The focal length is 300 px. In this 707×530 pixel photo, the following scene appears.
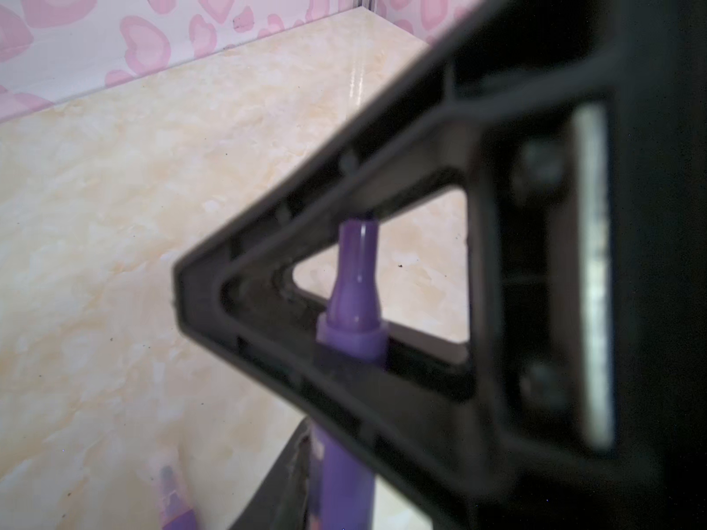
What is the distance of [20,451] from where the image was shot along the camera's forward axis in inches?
7.30

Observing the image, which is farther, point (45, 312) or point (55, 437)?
point (45, 312)

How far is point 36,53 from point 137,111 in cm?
10.8

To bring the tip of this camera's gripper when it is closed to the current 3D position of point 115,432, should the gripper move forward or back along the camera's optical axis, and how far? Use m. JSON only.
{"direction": "forward", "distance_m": 0.100}

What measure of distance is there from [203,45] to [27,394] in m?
0.45

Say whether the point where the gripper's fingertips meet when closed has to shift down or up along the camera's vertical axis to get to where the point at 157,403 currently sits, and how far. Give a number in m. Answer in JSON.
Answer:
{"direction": "down", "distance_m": 0.035}

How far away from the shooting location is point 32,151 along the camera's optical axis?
11.90 inches

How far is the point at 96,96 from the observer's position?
1.154 ft

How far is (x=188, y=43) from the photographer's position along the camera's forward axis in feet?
1.41

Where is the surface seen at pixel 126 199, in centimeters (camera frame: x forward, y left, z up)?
(28.4, 20.8, 5.6)

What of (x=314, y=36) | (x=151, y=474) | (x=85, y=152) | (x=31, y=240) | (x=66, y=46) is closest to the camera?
(x=151, y=474)

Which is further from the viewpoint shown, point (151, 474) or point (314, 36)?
point (314, 36)

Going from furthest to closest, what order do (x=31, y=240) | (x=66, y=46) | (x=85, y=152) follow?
(x=66, y=46) > (x=85, y=152) > (x=31, y=240)

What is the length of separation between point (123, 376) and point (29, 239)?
147 millimetres

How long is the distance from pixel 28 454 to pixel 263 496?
0.21 m

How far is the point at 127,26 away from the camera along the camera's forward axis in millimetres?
373

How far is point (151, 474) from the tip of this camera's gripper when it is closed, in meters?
0.17

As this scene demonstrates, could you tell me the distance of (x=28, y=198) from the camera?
0.902 ft

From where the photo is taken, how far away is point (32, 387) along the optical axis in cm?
20.2

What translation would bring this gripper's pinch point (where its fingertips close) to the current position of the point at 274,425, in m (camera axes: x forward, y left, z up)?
(0.108, 0.057, -0.050)

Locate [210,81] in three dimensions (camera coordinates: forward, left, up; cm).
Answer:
(38.9, 18.0, 21.9)

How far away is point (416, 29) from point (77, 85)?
0.54m

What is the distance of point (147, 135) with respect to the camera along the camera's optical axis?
1.077 feet

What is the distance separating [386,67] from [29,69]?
0.42 metres

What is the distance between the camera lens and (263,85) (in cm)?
39.7

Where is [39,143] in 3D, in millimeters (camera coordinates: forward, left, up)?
(307, 306, 111)
